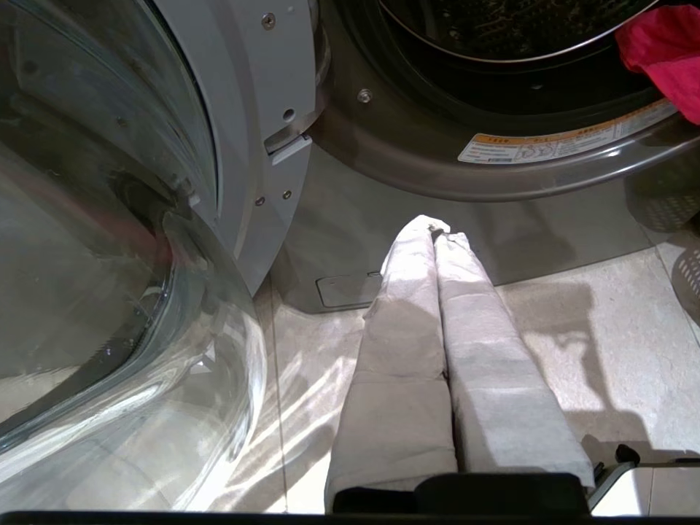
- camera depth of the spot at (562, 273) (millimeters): 791
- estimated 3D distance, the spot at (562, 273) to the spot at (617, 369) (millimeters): 176
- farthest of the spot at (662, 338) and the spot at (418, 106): spot at (662, 338)
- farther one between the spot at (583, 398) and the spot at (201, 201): spot at (583, 398)
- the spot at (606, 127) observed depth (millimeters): 487
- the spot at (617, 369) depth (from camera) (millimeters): 726
